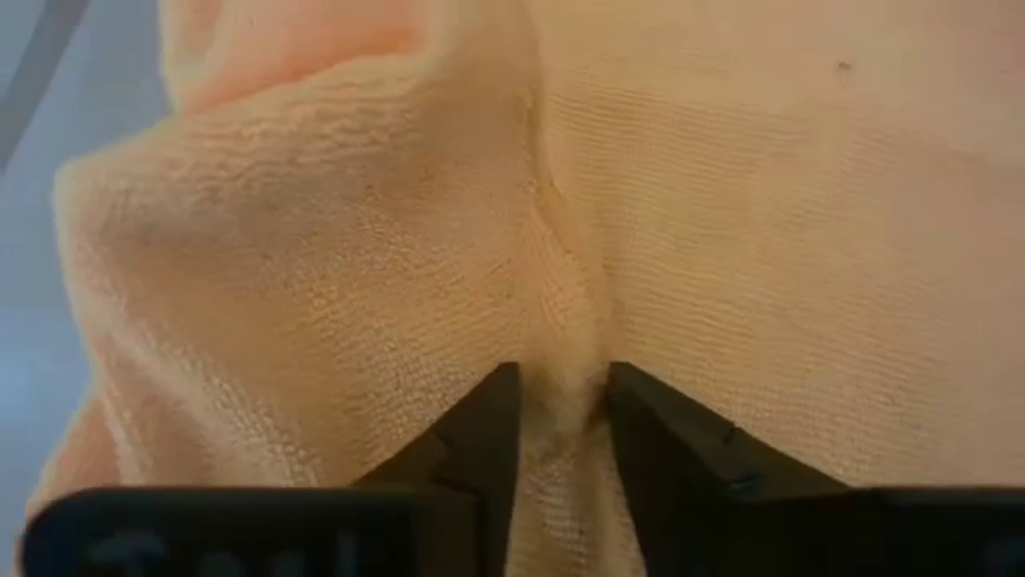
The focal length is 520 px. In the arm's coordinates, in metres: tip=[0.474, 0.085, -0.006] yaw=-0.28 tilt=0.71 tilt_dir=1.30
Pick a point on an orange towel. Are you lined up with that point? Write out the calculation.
Orange towel: pixel (558, 347)
Going straight down, the gripper lands at: (565, 380)
Error right in the image ≈ -0.002 m
Error up in the image ≈ 0.007 m
Image right, in the arm's axes = (cos(yaw), sin(yaw)) = (cos(-0.28), sin(-0.28)) = (0.961, -0.276)
Image up, in the arm's axes = (-sin(yaw), cos(yaw)) = (0.276, 0.961)
Move = error right × image right + error up × image up = -0.002 × (0.961, -0.276) + 0.007 × (0.276, 0.961) = (0.000, 0.007) m
Goal = tip + move = (0.474, 0.085) + (0.000, 0.007) = (0.474, 0.092) m
Distance to move = √(0.000² + 0.007²) = 0.007 m
Lined up (within 0.02 m)? 0.007 < 0.02, so yes
